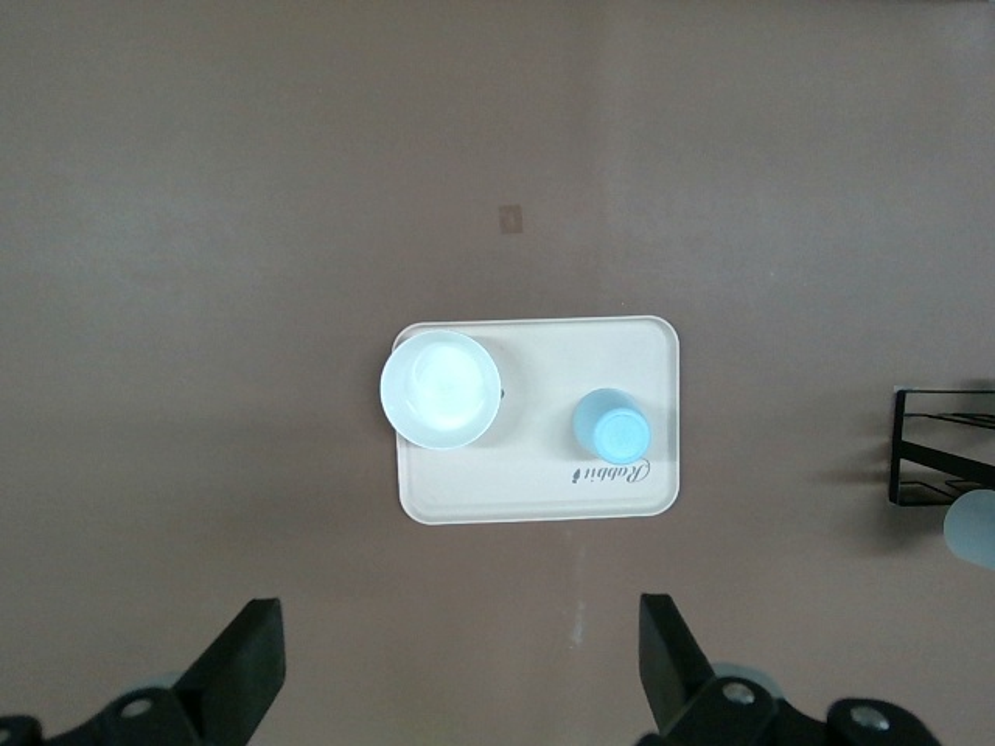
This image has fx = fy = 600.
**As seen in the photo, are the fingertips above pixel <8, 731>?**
Yes.

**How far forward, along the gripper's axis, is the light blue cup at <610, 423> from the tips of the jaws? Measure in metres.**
~0.408 metres.

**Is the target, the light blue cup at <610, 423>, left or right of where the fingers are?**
Right.

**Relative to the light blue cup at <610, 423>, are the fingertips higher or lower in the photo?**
Lower.

